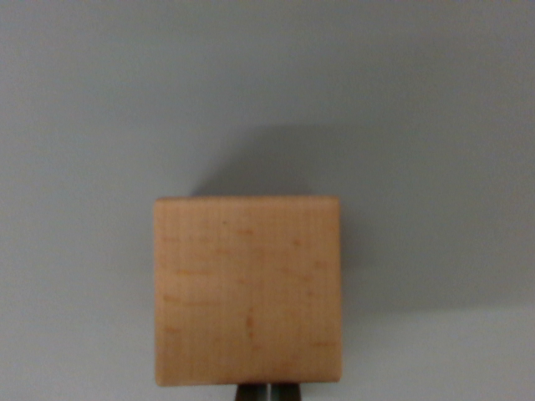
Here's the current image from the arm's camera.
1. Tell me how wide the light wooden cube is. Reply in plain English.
Around 0.041 m, I'd say.
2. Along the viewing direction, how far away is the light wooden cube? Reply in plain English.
0.115 m, roughly.
